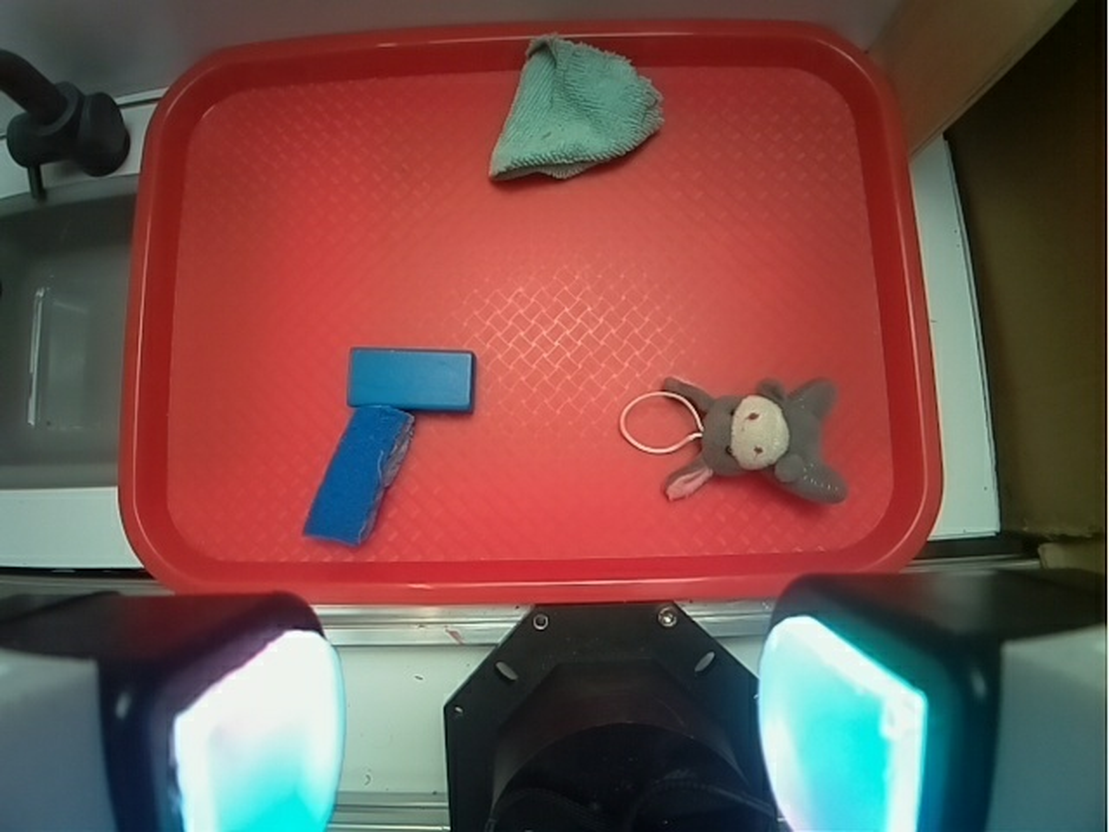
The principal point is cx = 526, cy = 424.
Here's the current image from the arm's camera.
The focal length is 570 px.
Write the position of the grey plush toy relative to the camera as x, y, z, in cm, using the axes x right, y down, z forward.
(11.1, 0.6, 26.8)
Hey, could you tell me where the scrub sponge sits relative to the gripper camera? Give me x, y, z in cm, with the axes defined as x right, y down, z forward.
(-8.2, 2.5, 28.2)
